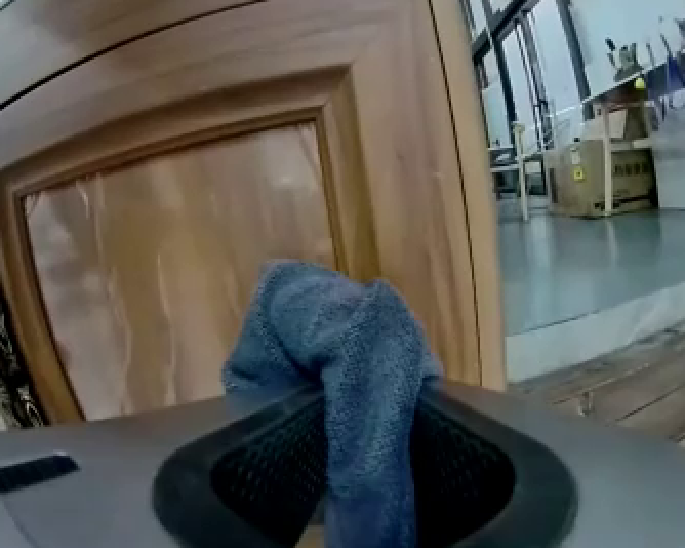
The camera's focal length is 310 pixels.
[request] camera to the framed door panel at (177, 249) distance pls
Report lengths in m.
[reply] 0.13 m.
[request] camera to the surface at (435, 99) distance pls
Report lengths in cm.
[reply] 10 cm.
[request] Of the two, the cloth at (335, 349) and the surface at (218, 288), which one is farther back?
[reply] The surface at (218, 288).
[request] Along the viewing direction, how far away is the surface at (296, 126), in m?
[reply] 0.11 m.
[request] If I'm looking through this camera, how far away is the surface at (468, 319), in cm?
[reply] 12 cm.
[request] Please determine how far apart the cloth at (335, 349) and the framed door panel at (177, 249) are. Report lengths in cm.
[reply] 9 cm.
